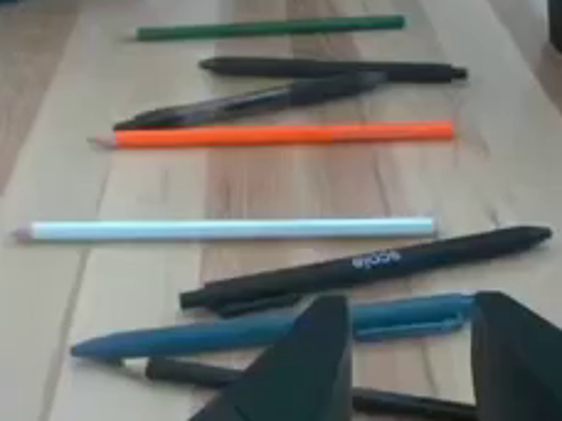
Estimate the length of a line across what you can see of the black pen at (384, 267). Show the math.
Physical span ≈ 14.5 cm
Edge pixels: (181, 305), (549, 237)
Span in the image = sqrt((549 - 181)^2 + (305 - 237)^2) = 374 px
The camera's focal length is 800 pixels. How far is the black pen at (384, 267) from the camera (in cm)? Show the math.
Depth = focal length * physical span / span in the image = 800 * 14.5 / 374 = 31.0 cm
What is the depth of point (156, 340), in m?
0.270
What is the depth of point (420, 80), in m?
0.433
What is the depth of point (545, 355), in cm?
8.4
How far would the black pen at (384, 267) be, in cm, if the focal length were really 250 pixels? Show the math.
Depth = focal length * physical span / span in the image = 250 * 14.5 / 374 = 9.7 cm
